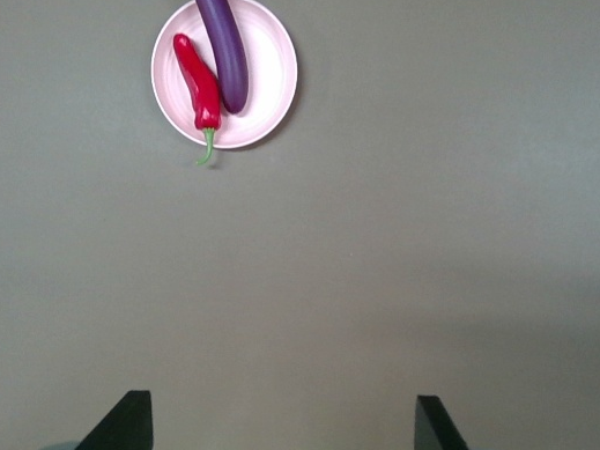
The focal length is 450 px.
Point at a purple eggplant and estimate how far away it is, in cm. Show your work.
Position in the image: (217, 15)
Edges: (210, 41), (238, 32)
Apparent size = sqrt((238 - 210)^2 + (41 - 32)^2) = 29 px
Physical size ≈ 3.7 cm
Depth = focal length * physical size / apparent size = 450 * 3.7 / 29 = 57.4 cm
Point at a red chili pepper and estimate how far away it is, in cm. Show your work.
Position in the image: (201, 83)
Edges: (190, 39), (212, 149)
Apparent size = sqrt((212 - 190)^2 + (149 - 39)^2) = 112 px
Physical size ≈ 14.6 cm
Depth = focal length * physical size / apparent size = 450 * 14.6 / 112 = 58.7 cm
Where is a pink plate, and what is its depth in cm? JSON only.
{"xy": [268, 46], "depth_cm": 60.4}
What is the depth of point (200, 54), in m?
0.611
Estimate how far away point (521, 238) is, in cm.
63.9
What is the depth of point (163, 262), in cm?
66.8
